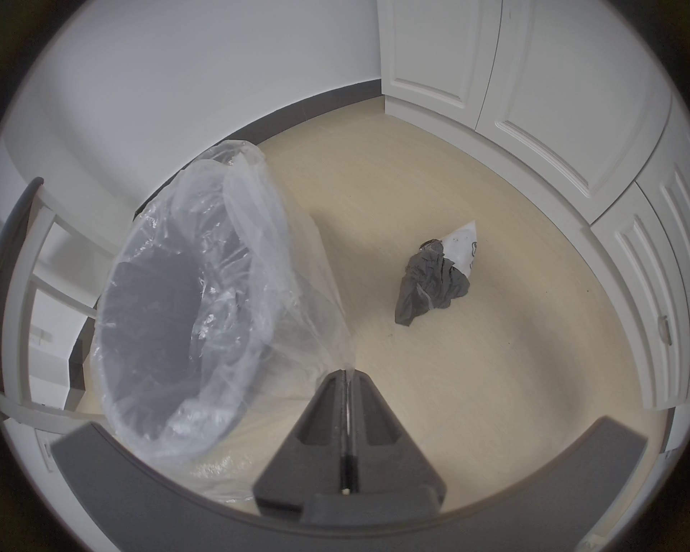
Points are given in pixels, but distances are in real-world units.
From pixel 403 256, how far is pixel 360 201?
169 millimetres

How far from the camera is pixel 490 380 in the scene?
23.5 cm

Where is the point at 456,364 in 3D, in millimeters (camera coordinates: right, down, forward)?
(180, 142, 257)

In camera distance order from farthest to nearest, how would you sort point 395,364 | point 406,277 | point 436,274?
point 395,364, point 406,277, point 436,274

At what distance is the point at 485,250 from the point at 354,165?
15.64 inches

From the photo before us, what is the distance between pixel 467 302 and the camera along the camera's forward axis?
0.966 feet

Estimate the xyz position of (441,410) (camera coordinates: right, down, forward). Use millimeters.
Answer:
(149, 207, 231)

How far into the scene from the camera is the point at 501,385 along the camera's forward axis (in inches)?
8.95

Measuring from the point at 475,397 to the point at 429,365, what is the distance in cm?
10.0

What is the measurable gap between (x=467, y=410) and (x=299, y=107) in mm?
1052

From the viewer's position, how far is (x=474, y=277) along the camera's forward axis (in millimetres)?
311

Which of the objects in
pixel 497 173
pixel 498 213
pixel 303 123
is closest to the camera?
pixel 498 213

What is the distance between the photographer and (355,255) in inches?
14.14

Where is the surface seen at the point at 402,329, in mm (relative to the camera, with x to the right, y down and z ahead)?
(94, 87, 293)

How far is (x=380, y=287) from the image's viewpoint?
1.072 feet

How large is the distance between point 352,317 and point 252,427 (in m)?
0.267

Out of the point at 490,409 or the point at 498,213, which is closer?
the point at 490,409

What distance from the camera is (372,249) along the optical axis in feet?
1.178

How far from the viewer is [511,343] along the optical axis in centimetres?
25.1

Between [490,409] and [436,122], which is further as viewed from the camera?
[436,122]

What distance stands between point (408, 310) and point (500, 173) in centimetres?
54.3

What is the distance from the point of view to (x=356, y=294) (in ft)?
1.077

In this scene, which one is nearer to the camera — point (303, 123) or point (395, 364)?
point (395, 364)
